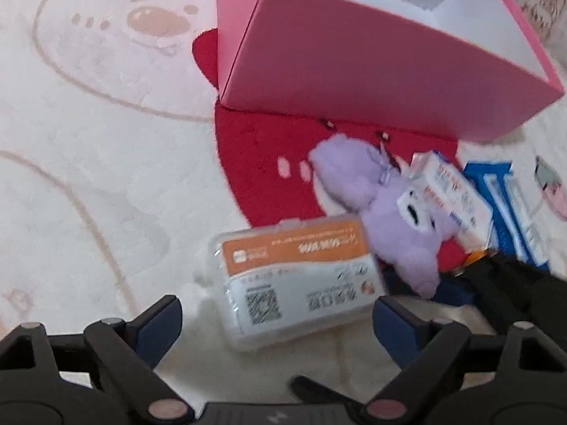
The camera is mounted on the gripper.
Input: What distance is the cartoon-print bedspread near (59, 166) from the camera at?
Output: 19.1 cm
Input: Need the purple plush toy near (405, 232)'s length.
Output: 9.7 cm
